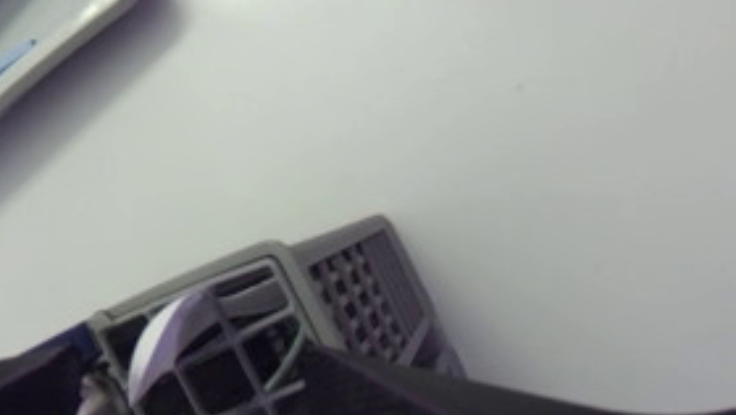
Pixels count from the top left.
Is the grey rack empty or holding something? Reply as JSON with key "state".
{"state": "holding something"}
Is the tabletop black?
No, the tabletop is white or pale grey.
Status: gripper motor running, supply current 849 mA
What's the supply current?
849 mA
If I'm looking through this camera, how far away is point (674, 242) (cm)? No need to be exact.
22 centimetres.
Report the depth value at the spot at (172, 340). Report lengths in cm. No need to be exact.
Its depth is about 12 centimetres.
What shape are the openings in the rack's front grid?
Roughly square
How far into the scene is point (319, 305), counting from the camera (cm)? No need to be exact.
14 centimetres.
